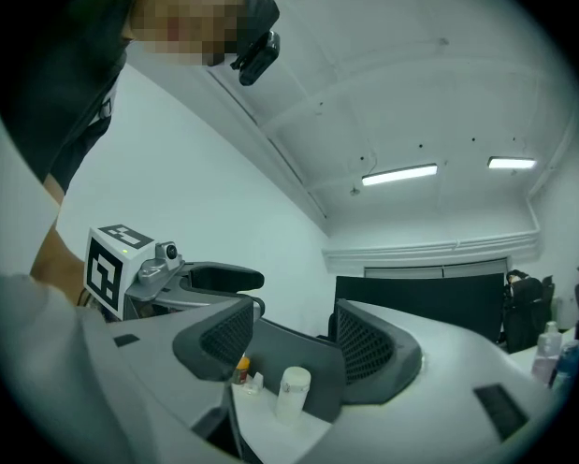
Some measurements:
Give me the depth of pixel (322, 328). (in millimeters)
2751 millimeters
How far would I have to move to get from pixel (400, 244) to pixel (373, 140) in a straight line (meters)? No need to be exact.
2.02 meters
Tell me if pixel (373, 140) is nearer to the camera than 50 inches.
No
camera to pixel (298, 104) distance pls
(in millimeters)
1573 millimeters
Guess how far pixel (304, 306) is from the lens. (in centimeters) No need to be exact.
229 centimeters
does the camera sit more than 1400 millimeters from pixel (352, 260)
Yes
